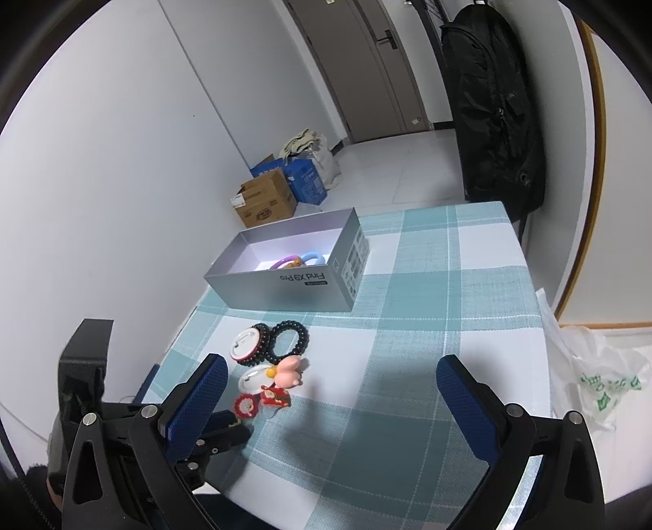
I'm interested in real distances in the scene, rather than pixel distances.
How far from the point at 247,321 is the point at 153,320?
2.871 ft

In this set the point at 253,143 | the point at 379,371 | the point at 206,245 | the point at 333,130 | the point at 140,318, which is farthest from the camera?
the point at 333,130

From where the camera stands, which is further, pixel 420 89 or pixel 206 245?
pixel 420 89

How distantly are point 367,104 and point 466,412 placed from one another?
2600 millimetres

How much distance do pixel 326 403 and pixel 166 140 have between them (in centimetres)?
124.0

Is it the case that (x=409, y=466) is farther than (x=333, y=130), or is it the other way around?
(x=333, y=130)

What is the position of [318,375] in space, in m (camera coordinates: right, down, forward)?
(-0.013, 0.079, 0.206)

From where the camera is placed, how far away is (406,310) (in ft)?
0.719

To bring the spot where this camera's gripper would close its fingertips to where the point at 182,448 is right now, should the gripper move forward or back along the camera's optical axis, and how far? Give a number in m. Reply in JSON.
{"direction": "back", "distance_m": 0.072}

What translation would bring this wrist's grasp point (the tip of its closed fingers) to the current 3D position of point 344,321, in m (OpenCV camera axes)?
(0.010, 0.000, 0.111)

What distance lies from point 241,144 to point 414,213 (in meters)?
1.317

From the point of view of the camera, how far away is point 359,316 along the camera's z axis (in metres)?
0.237

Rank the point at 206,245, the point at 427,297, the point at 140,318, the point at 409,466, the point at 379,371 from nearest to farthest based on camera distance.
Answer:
1. the point at 409,466
2. the point at 379,371
3. the point at 427,297
4. the point at 140,318
5. the point at 206,245

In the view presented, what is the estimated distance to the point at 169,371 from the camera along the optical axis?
277 mm

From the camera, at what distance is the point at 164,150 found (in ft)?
2.709

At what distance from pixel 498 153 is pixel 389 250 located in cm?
28.5

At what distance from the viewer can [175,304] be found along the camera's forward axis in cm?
96.0

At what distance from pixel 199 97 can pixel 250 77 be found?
0.503 meters

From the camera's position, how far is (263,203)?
1.133 meters

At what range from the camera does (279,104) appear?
1.484 metres

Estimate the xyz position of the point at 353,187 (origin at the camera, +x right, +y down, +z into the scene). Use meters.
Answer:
(0.128, -0.603, 1.496)

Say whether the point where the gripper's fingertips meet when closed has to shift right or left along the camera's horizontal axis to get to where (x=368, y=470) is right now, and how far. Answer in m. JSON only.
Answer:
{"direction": "right", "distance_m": 0.023}

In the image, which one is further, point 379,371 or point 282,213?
point 282,213

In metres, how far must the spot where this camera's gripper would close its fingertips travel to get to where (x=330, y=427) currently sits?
0.081

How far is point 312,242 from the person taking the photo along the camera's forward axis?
1.049ft

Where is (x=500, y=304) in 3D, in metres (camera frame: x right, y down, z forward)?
(0.143, 0.018, 0.180)

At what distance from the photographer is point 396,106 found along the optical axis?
1875mm
